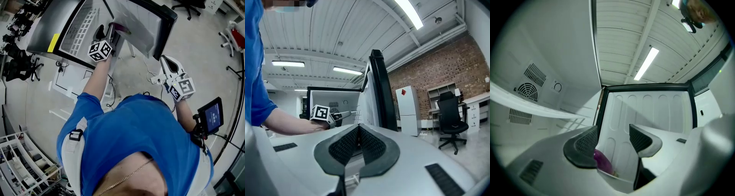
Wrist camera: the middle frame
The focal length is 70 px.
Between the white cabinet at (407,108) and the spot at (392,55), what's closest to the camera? white cabinet at (407,108)
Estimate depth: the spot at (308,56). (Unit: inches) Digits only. 58.0
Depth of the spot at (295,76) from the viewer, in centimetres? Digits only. 241.2
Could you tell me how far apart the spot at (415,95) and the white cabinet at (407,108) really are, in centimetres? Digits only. 60.7
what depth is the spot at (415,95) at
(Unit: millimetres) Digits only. 2146
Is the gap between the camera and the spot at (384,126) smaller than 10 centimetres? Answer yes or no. No.
